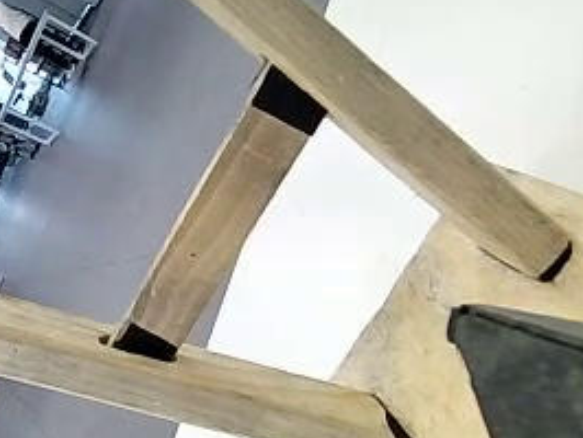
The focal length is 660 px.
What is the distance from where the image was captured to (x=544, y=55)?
0.326 metres

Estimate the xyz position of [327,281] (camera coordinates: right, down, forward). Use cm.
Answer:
(2.0, 3.5, 37.9)

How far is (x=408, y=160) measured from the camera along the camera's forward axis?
0.223 meters

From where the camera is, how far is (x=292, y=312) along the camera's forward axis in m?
0.394

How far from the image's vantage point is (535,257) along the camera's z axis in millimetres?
247

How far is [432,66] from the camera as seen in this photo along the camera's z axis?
398mm

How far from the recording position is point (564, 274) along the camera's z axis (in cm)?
24.8

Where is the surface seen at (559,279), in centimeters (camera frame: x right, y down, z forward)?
(9.2, 2.2, 24.9)

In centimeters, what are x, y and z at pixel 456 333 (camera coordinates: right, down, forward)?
(2.3, 1.6, 9.7)

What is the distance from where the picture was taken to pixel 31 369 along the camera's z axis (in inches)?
7.46

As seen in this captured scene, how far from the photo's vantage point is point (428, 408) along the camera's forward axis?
264 mm

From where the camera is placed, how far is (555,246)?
24.9cm
